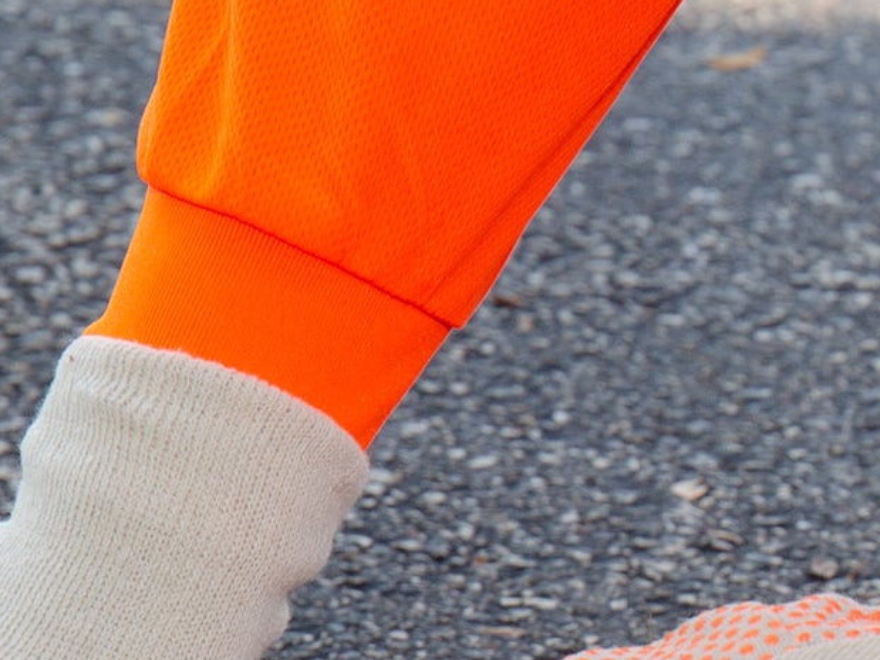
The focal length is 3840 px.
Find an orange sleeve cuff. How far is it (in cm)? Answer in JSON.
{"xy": [267, 313], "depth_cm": 82.4}
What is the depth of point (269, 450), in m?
0.829
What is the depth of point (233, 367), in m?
0.826
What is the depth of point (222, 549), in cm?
83.3
